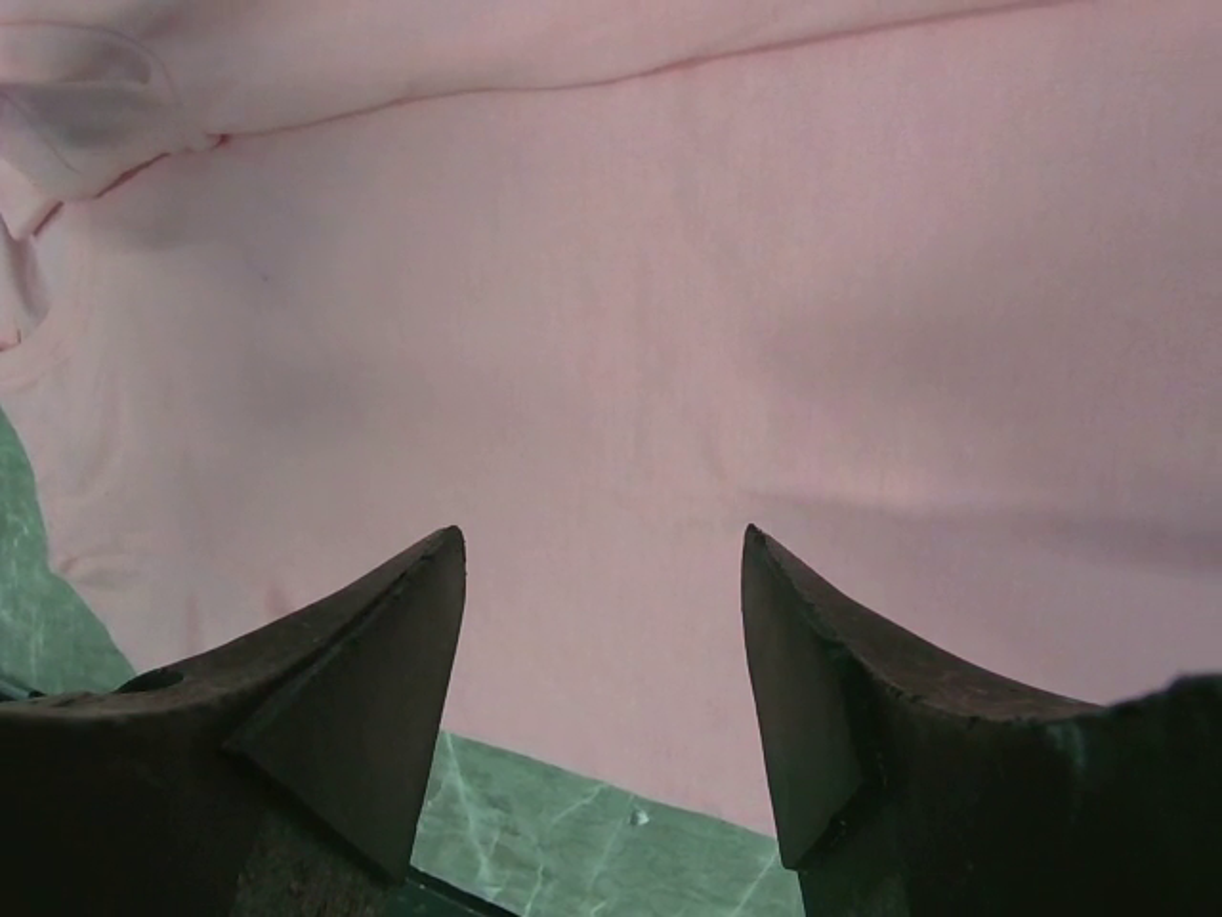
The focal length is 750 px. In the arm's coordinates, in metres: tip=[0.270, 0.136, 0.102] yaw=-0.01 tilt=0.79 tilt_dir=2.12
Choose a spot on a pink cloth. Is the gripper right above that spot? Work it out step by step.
Pink cloth: pixel (600, 285)
Where the gripper would land: (755, 456)
Offset right in the image ≈ -0.052 m
Offset up in the image ≈ 0.050 m
Image right, in the arm's axes = (cos(yaw), sin(yaw)) = (cos(-0.01), sin(-0.01)) = (1.000, -0.010)
Image up, in the arm's axes = (-sin(yaw), cos(yaw)) = (0.010, 1.000)
Move = offset right × image right + offset up × image up = -0.052 × (1.000, -0.010) + 0.050 × (0.010, 1.000) = (-0.051, 0.051) m
Target = tip + move = (0.270, 0.136) + (-0.051, 0.051) = (0.219, 0.187) m
Distance to move = √((-0.051)² + 0.051²) = 0.072 m
Lined up (within 0.02 m)? 0.072 ≥ 0.02, so no
